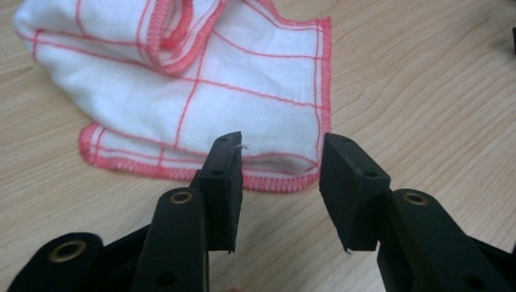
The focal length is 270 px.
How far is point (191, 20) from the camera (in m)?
0.16
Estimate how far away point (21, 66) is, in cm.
18.9
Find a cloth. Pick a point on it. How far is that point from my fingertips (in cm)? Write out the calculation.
Where the fingertips would meet: at (280, 163), depth: about 11.4 cm
Cloth: at (183, 71), depth: about 16.5 cm
Ahead = object depth - fingertip depth = 16.5 - 11.4 = 5.1 cm
Right of the fingertips: about -5.6 cm
Down from the fingertips: about -5.4 cm
Distance = sqrt(ahead^2 + right^2 + down^2) = sqrt(5.1^2 + (-5.6)^2 + (-5.4)^2) = 9.3 cm
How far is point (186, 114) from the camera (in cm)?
15.5
